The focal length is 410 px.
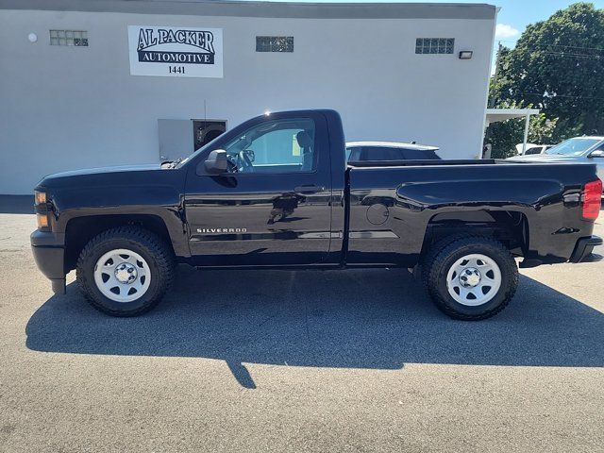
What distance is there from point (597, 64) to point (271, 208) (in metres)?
38.2

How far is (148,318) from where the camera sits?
3.97m

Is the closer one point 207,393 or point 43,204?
point 207,393

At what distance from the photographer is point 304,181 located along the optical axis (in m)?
3.82

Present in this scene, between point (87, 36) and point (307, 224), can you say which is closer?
point (307, 224)

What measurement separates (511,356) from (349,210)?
1.82m

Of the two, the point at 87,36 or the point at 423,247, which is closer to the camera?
the point at 423,247

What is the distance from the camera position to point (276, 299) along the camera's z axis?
4473 millimetres

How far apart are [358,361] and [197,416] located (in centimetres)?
128

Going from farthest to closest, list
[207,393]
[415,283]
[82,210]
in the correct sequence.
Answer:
[415,283] > [82,210] > [207,393]

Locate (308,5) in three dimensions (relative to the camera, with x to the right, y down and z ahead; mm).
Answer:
(177, -6391, 11734)

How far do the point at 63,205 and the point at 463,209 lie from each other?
3.73 meters

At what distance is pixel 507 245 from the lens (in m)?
4.25

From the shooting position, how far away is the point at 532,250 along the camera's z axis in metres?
3.90

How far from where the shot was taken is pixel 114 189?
380cm

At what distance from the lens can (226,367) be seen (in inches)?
122

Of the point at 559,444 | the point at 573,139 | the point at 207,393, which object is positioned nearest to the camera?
the point at 559,444

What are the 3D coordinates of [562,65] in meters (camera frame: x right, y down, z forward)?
(20.65, -12.73, 32.16)

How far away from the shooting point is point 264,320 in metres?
3.94

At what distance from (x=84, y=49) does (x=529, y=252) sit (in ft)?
42.4

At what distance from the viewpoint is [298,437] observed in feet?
7.77

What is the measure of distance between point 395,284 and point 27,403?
3.83 meters

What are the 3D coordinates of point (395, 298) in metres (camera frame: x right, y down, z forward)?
(1.05, 0.81, 4.55)
